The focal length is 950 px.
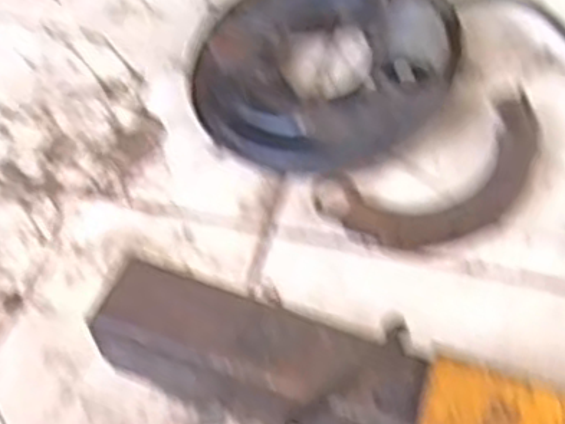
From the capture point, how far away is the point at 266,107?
91.8 cm

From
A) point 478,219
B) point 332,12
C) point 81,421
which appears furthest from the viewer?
point 332,12

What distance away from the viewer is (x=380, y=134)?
2.904 ft

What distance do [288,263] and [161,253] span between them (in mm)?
118

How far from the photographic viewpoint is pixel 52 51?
1.015 m

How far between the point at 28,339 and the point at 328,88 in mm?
384

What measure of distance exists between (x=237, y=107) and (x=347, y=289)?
0.223 meters

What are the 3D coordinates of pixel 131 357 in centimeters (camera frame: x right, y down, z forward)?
(-10.2, 9.8, 64.4)

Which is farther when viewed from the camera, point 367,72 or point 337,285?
point 367,72

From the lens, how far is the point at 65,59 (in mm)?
1009

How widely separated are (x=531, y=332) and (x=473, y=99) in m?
0.249

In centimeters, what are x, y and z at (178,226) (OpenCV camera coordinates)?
(-9.6, 1.4, 88.8)

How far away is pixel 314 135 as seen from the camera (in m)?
0.890

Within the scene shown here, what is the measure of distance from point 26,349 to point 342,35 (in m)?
0.446

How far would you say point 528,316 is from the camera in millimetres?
788

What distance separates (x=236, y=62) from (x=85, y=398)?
0.371 meters

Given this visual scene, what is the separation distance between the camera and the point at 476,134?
2.932 feet

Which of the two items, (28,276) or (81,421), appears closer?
(81,421)

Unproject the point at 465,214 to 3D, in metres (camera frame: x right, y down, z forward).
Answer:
(0.166, 0.003, 0.853)

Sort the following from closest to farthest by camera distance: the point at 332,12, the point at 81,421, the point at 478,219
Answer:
the point at 81,421
the point at 478,219
the point at 332,12

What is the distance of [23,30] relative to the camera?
103.7 centimetres

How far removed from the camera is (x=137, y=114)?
96.2cm
